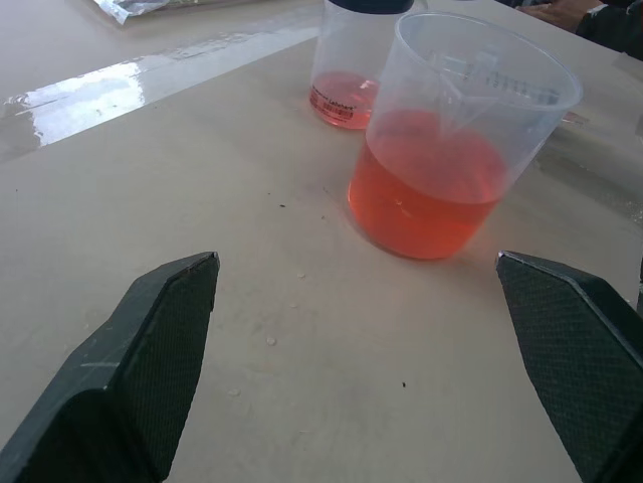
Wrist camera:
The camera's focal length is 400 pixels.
Compare the depth of the spot at pixel x=445, y=147 and the spot at pixel x=544, y=350; which is closer to the camera? Answer: the spot at pixel x=544, y=350
What's the camera's distance to the spot at pixel x=558, y=277? Answer: approximately 78 millimeters
Next, the distance between the spot at pixel x=558, y=277 and the spot at pixel x=246, y=53. Answer: approximately 354 millimeters
What is the depth value of the spot at pixel x=246, y=53? Answer: approximately 360 millimeters
